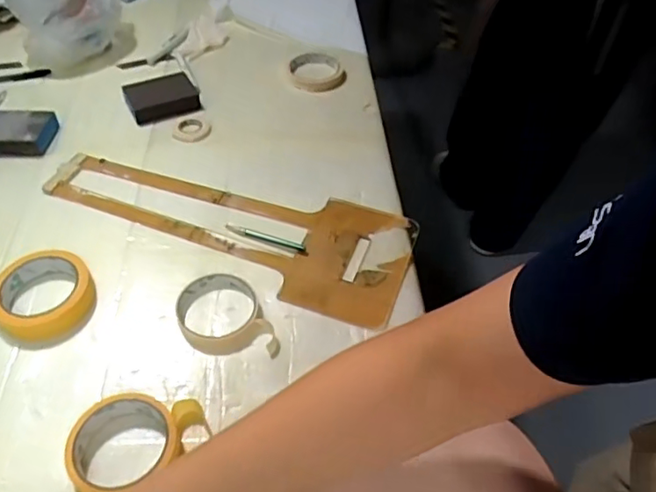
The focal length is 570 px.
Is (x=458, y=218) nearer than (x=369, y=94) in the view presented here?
No

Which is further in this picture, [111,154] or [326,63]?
[326,63]

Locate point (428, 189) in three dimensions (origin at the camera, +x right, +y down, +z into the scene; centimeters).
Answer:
(29.4, -16.6, 167.7)

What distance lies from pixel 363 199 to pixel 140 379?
0.34 m

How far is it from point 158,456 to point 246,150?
40.2 cm

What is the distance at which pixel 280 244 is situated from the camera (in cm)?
66.3

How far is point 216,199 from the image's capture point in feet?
2.34

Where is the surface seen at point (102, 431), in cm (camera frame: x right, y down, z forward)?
(-20.4, 16.8, 51.1)

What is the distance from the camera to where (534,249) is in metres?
1.65

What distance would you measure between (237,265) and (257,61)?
40.2 cm

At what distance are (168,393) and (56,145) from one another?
16.81 inches

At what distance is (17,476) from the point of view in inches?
19.11

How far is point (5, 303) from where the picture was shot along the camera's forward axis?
598mm

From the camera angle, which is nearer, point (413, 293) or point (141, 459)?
point (141, 459)

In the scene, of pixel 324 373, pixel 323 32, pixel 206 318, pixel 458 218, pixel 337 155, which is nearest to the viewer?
pixel 324 373

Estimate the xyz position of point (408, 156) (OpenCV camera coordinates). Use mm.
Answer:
(242, -267, 1711)

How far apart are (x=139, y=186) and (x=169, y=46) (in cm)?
32.7

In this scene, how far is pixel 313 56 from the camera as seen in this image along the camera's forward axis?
896 millimetres

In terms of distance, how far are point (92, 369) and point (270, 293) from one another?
0.633ft

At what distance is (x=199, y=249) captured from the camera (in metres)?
0.66

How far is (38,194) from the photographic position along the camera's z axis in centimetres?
71.2

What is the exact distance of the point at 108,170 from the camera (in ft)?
2.45

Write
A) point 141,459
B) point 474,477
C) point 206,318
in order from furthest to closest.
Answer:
point 206,318
point 141,459
point 474,477
